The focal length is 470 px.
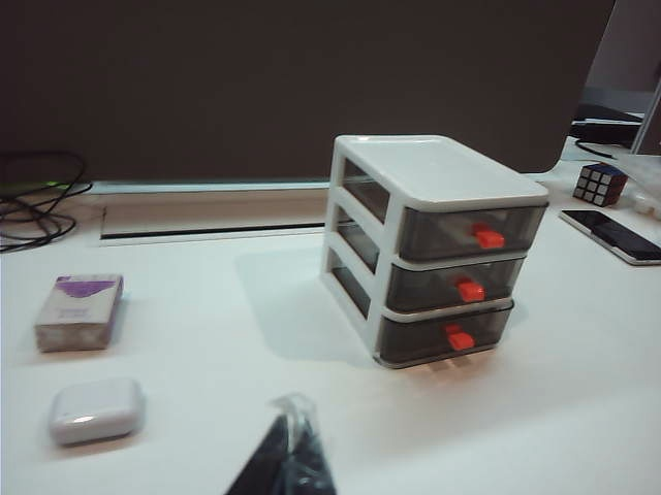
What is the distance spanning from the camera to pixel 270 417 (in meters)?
0.346

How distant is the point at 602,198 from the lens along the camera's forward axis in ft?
2.690

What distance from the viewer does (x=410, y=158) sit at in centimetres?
42.0

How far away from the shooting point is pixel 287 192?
73.4cm

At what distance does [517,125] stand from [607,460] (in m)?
0.601

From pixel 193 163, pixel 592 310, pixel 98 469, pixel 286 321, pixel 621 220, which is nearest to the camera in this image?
pixel 98 469

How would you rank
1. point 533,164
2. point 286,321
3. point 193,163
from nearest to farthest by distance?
1. point 286,321
2. point 193,163
3. point 533,164

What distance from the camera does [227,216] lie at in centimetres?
63.9

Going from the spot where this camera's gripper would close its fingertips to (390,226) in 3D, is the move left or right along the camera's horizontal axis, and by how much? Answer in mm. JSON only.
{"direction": "right", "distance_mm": 49}

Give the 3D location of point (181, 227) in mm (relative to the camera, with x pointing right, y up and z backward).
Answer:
(-200, 27, -594)

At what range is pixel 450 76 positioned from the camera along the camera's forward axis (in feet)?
2.358

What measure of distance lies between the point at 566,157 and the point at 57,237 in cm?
103.1

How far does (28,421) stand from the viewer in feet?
1.052

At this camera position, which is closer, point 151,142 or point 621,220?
point 151,142

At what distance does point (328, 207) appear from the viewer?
47.9 cm

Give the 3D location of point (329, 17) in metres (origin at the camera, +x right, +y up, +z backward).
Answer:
(-0.012, 0.306, -0.621)

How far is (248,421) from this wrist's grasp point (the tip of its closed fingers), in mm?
268

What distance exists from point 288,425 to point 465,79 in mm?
598

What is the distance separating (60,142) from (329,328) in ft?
1.393

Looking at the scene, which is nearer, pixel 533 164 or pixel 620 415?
pixel 620 415

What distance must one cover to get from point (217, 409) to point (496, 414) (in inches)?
8.51

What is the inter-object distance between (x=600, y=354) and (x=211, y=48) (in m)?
0.561

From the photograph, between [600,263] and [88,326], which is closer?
[88,326]

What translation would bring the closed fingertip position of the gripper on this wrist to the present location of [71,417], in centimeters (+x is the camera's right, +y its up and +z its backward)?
(-16.3, -7.1, -20.9)

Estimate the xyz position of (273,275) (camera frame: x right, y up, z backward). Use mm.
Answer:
(-73, -30, -517)

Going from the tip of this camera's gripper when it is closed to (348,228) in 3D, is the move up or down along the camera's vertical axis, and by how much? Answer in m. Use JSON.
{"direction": "up", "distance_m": 0.058}

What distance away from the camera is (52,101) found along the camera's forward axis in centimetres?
56.5
